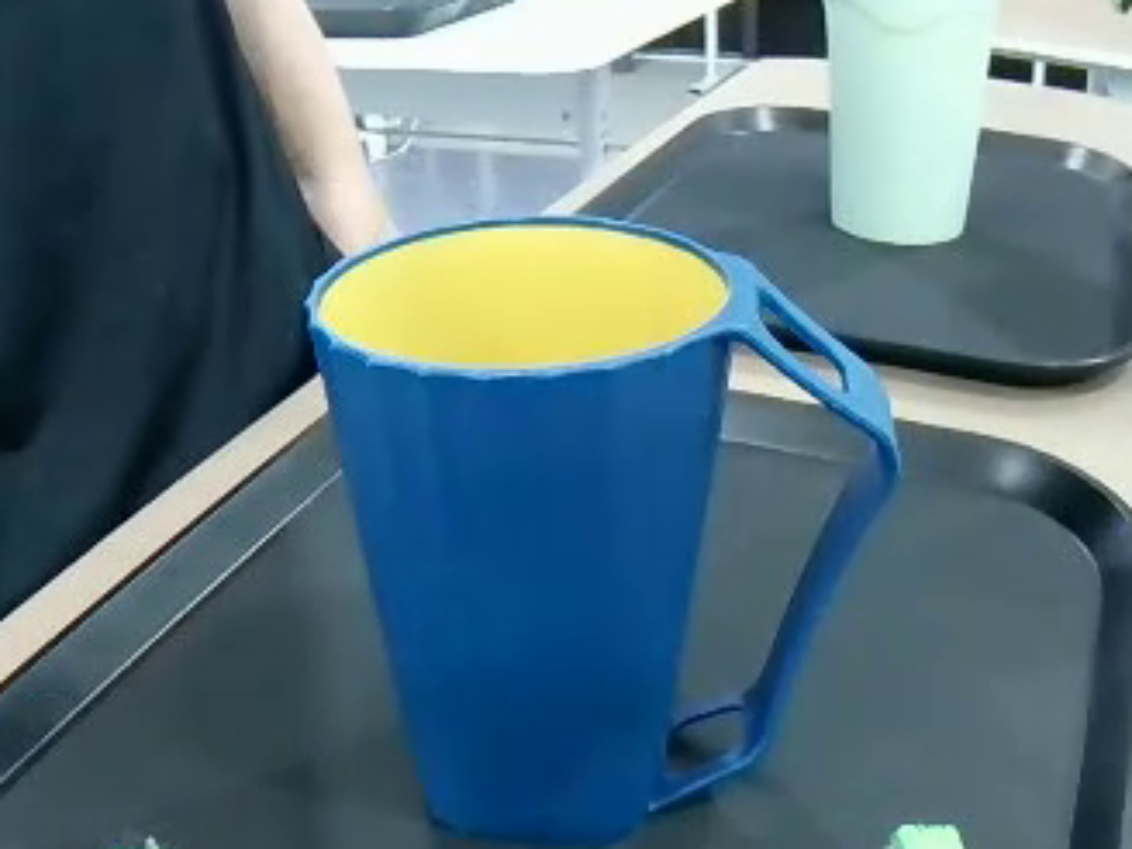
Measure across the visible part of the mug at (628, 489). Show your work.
Real span ≈ 12.7 cm
Edges: (566, 219), (699, 794)
Apparent span = √((699 - 566)² + (794 - 219)²) = 590 px
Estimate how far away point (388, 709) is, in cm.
30.3
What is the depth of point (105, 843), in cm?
26.6
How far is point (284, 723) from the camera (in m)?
0.300
